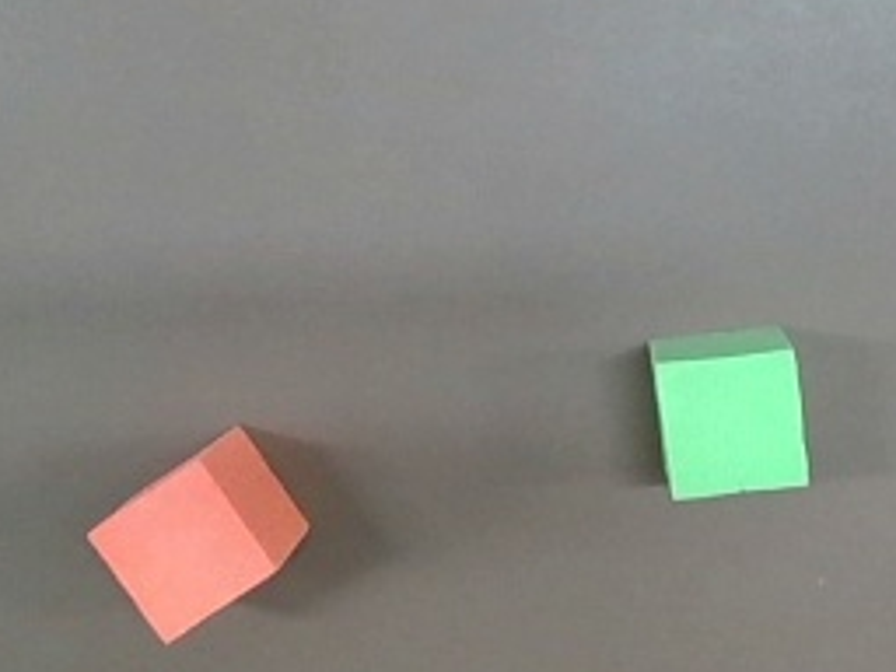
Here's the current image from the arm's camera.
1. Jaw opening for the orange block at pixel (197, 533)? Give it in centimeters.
The orange block at pixel (197, 533): about 8.1 cm.
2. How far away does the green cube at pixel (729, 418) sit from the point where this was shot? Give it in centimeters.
About 56.6 cm from the camera.
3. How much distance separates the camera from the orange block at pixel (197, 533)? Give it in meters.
About 0.580 m from the camera.
